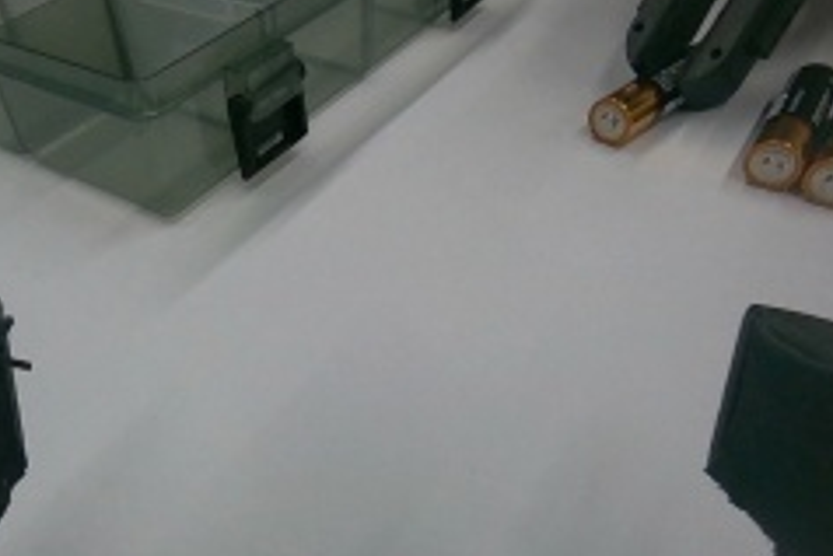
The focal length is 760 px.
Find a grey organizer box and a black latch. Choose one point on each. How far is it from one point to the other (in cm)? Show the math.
Grey organizer box: at (103, 92), depth ≈ 18.6 cm
Black latch: at (267, 78), depth ≈ 20.4 cm
Offset across the image ≈ 4.1 cm
Depth offset = 20.4 − 18.6 = 1.8 cm
Distance = √(offset across the image² + depth offset²) = √(4.1² + 1.8²) = 4.5 cm
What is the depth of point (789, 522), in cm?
8.1
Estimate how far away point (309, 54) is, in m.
0.227
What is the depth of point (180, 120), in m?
0.194
